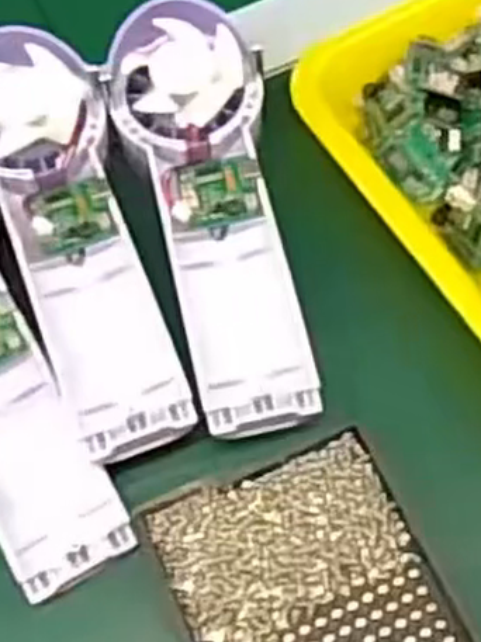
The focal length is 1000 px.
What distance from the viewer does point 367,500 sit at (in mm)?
359

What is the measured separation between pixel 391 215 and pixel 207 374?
0.095m

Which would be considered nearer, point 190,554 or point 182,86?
point 190,554

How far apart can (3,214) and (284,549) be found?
165mm

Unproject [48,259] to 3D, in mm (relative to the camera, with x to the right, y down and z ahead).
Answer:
(-74, -24, 384)

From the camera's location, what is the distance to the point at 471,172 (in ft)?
1.335

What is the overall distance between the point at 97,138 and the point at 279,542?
173 mm

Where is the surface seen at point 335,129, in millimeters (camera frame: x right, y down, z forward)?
(39, -78, 404)

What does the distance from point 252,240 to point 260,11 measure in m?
0.140

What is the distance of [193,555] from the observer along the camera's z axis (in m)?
0.352

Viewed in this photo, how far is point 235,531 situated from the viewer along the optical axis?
355 millimetres

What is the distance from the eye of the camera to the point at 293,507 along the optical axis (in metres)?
0.358

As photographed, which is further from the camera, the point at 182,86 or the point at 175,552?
the point at 182,86

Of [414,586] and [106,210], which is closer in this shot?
[414,586]

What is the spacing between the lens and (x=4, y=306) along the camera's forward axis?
37.9 cm

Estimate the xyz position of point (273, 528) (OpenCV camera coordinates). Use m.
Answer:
(0.011, 0.071, 0.355)

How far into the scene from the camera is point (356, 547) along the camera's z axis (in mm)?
354

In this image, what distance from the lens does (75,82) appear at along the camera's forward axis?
406 millimetres

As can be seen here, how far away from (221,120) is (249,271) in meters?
0.068

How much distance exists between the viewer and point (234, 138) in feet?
1.329
